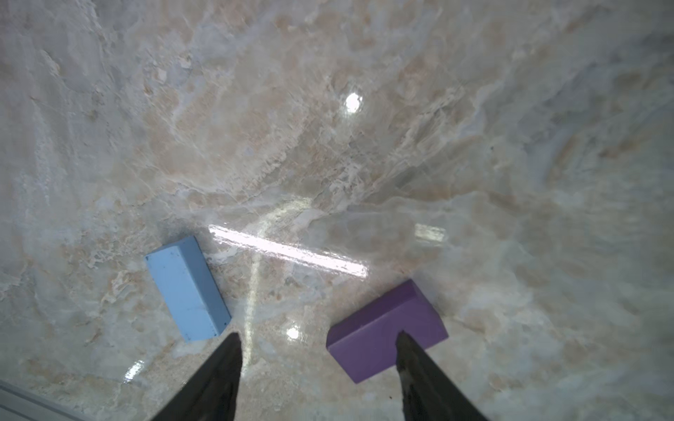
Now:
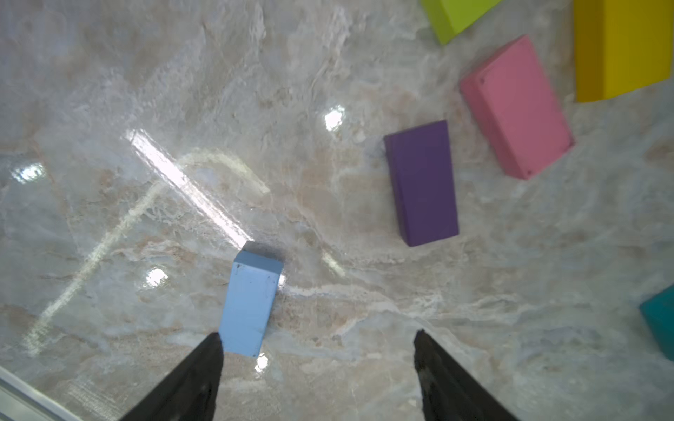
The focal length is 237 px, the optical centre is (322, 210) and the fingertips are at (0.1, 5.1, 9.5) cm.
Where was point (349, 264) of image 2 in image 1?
[242, 198]
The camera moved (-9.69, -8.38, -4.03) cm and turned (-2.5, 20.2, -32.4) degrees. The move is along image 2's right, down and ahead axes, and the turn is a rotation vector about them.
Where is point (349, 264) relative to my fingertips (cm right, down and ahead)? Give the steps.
Same point in image 1: (242, 198)
Lens distortion: small
Corrected for the turn = (242, 198) rotated by (2.5, -20.2, 32.4) degrees = (164, 109)
Shift in x = 164 - 349 = -185 px
Pixels from centre = 164 - 322 = -158 px
Depth = (focal length * move right - pixels from centre * move ahead) / shift = (237 * (-9.69) - (-158) * (-4.03)) / (-185) = (-2296.53 - 636.74) / (-185) = -2933.27 / (-185) = 15.9 cm
Right of the camera: about 1.8 cm
Down from the camera: about 3.4 cm
Offset = (right, down, depth) - fingertips = (1.8, 3.4, 15.9) - (0.1, 5.1, 9.5) = (1.7, -1.7, 6.4) cm
Would closing now pinch that exact spot? no
